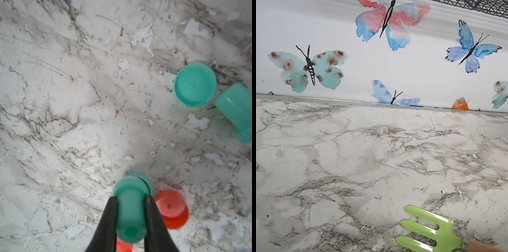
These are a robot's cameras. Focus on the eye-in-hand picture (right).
Estimate how far from the lens the green garden fork seen at (428, 235) is. (in inches) No need to be exact. Estimated at 14 inches.
Work out how far point (498, 137) is from the camera's viewpoint. (in inches) No need to be exact. I'd estimate 22 inches.
Please report the distance between the lens and point (266, 164). (in inches) No need to be exact. About 16 inches from the camera.
